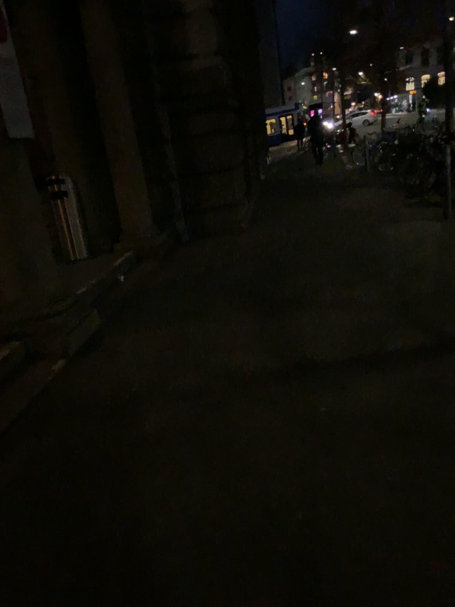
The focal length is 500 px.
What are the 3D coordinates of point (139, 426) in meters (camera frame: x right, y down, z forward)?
(-0.46, 0.69, 2.68)

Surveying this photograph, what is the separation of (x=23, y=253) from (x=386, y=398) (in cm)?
264

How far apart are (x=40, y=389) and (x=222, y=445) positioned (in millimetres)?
1432

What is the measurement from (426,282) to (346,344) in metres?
1.34

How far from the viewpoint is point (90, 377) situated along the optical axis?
11.0 ft

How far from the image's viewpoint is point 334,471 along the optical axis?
7.09ft

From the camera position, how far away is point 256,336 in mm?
3637

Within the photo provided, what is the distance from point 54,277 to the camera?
3.85m

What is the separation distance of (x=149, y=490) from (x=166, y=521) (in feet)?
0.71

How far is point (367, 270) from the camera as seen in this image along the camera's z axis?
480 cm

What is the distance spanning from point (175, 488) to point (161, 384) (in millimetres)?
1005

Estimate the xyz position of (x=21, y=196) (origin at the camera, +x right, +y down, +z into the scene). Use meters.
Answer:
(-1.44, -0.70, 3.53)

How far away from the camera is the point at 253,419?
8.61 feet

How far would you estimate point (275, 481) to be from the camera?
215cm

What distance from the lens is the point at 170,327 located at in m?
4.02

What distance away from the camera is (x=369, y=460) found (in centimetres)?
220

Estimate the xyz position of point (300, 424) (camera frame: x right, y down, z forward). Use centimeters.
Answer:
(38, 64, 254)
